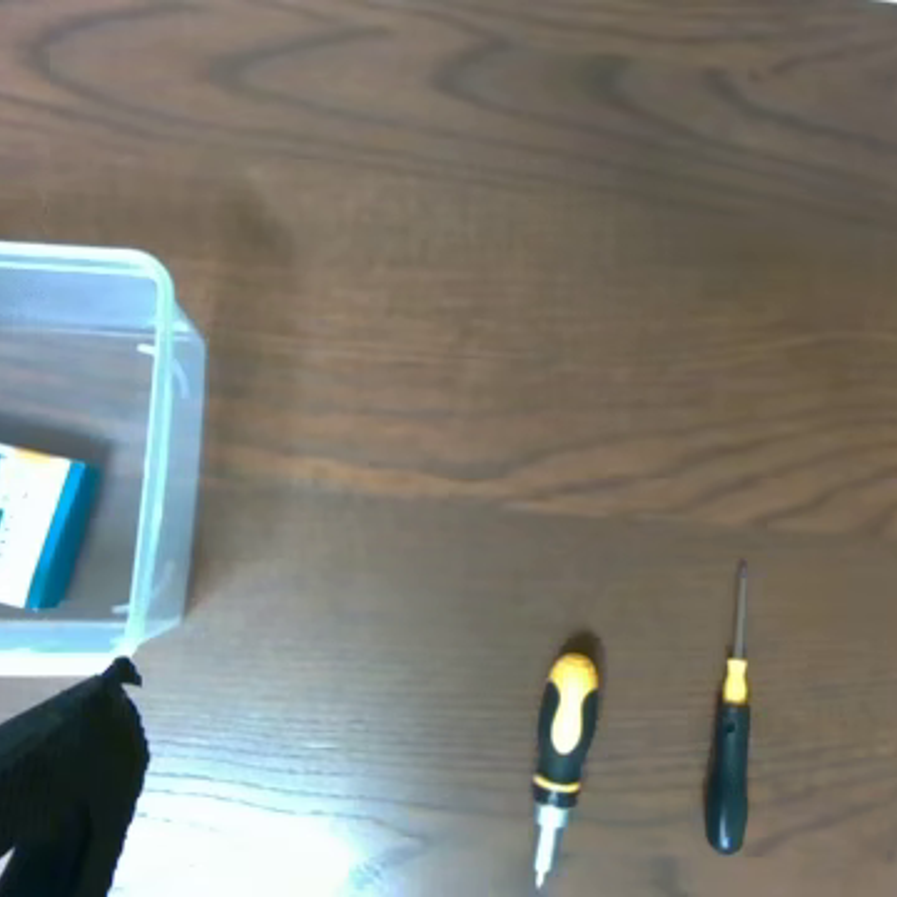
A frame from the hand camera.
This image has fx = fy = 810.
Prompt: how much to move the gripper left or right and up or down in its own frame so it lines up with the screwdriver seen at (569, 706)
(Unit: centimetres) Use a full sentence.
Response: Aligning the claw with the screwdriver seen at (569, 706) in the end effector's frame takes 2.3 centimeters right and 22.3 centimeters down.

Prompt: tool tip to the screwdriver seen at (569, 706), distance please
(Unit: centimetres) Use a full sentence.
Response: The separation between the fingertips and the screwdriver seen at (569, 706) measures 33.5 centimeters.

